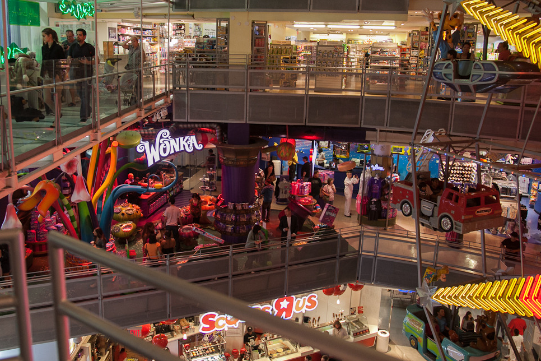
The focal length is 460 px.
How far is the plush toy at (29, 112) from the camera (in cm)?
542.2
